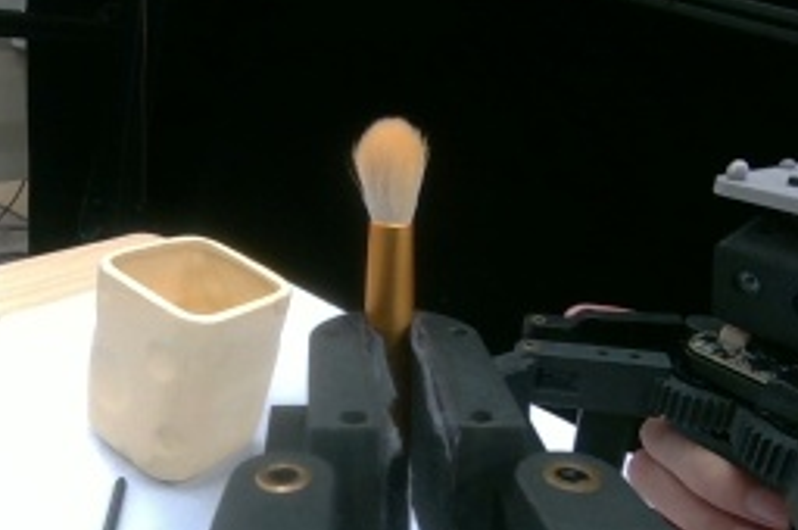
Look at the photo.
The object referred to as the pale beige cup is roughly 13.7 cm long.
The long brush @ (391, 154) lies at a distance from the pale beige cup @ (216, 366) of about 25.7 cm.
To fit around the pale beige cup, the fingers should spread 9.6 cm.
